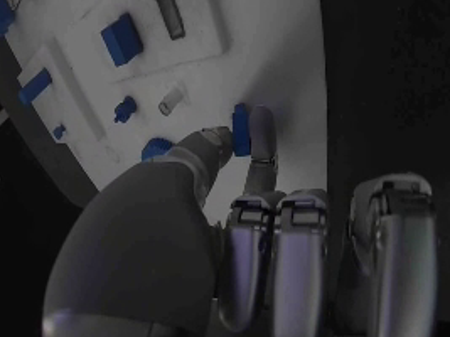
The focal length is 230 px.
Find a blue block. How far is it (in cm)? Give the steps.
Position in the image: (120, 37)
Opposite edges: (114, 23), (130, 59)
Span in the image = sqrt((130 - 114)^2 + (59 - 23)^2) = 39 px
Physical span: about 2.1 cm
Distance from the camera = focal length * physical span / span in the image = 230 * 2.1 / 39 = 12.4 cm
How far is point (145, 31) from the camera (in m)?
0.131
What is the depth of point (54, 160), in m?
0.493
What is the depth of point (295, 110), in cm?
12.8
